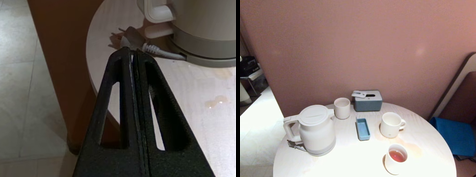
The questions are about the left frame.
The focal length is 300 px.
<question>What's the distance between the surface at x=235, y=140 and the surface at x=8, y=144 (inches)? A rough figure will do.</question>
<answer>46</answer>
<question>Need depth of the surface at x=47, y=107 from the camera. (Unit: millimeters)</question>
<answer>1473</answer>
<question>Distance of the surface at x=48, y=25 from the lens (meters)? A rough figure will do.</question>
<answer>0.83</answer>
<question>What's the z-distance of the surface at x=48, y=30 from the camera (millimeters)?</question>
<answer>843</answer>
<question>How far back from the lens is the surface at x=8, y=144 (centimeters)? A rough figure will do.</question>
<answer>134</answer>
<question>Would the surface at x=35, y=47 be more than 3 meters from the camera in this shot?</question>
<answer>No</answer>
